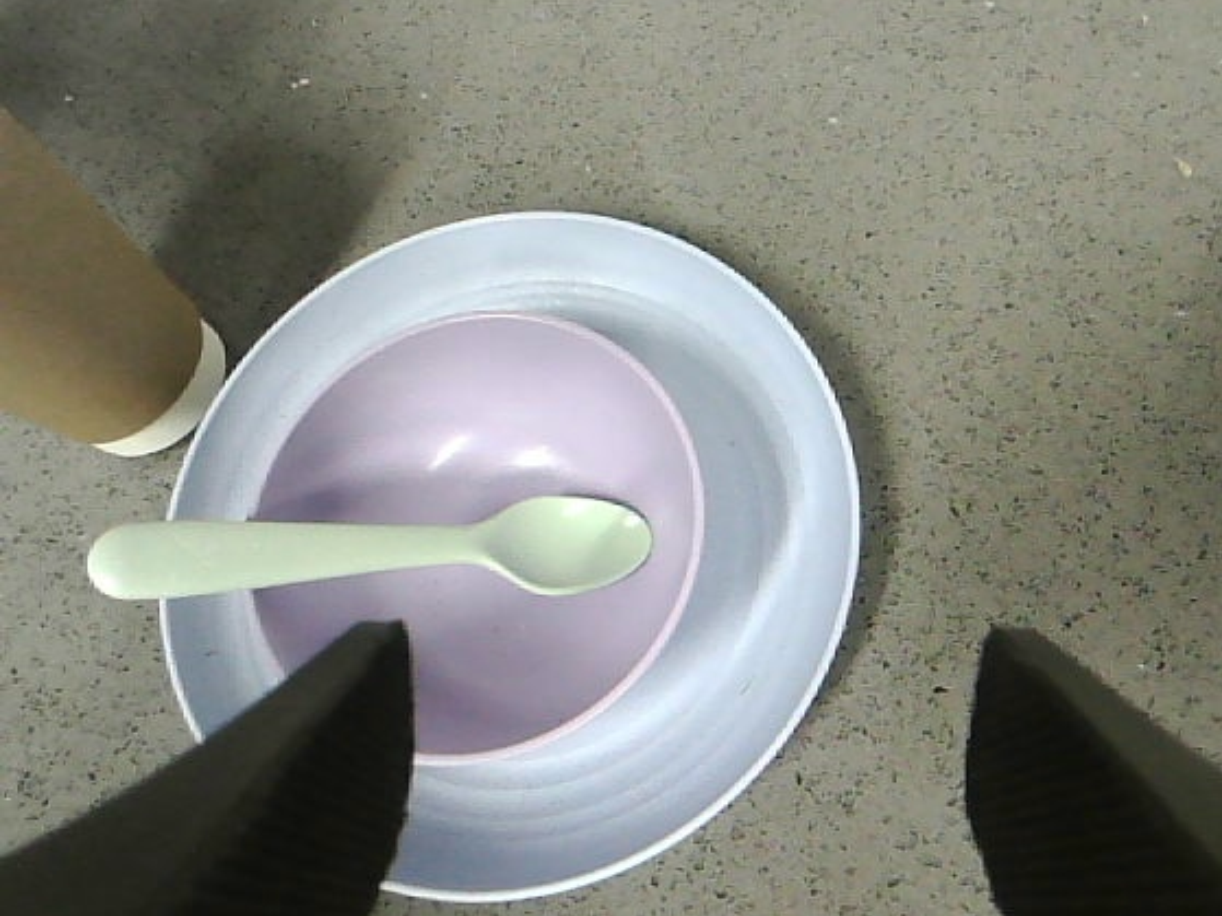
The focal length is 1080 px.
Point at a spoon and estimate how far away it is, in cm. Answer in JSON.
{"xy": [560, 545], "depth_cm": 33.9}
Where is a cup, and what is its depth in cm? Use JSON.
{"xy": [110, 357], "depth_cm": 34.3}
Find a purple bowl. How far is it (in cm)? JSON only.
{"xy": [477, 414], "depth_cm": 35.7}
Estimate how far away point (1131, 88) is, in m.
0.408
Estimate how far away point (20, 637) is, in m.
0.364
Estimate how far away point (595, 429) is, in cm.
35.2
